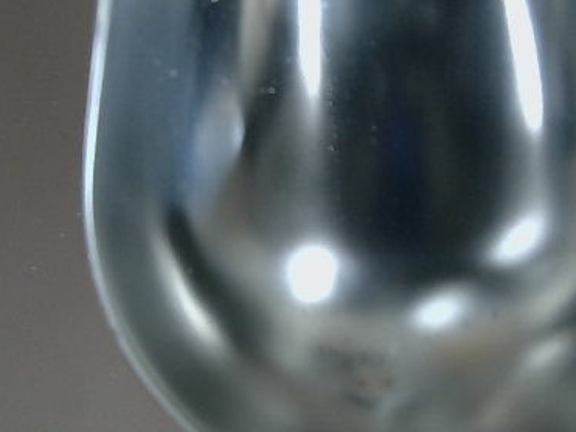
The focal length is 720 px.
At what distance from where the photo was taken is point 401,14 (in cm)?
14.1

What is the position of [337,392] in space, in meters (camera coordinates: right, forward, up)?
(0.009, 0.122, -0.031)

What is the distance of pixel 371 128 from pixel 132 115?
47mm

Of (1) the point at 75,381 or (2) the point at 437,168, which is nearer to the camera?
(2) the point at 437,168

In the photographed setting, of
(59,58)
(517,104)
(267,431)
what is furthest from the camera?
(59,58)

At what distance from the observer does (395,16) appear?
141 millimetres

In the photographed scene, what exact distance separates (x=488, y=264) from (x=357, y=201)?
2.8 cm

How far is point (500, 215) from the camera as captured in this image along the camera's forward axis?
13.8cm

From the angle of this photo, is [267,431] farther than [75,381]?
No

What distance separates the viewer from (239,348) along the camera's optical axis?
0.129 meters

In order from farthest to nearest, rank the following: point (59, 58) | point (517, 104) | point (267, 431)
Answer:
1. point (59, 58)
2. point (517, 104)
3. point (267, 431)

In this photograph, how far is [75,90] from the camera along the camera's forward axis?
1.059 feet

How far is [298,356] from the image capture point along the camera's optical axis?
0.126 metres

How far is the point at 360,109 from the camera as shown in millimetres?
138

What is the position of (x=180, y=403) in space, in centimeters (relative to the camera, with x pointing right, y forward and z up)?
(-1.9, 12.9, -3.4)

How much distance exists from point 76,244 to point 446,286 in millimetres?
255

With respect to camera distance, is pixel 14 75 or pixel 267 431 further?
pixel 14 75

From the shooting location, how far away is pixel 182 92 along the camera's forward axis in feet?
0.476

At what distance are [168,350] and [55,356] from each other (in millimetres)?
265

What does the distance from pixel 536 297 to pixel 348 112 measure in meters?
0.050

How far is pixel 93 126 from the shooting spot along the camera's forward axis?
5.80 inches

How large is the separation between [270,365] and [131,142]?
52 millimetres

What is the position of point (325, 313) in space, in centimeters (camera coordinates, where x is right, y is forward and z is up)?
(0.7, 12.9, -1.8)
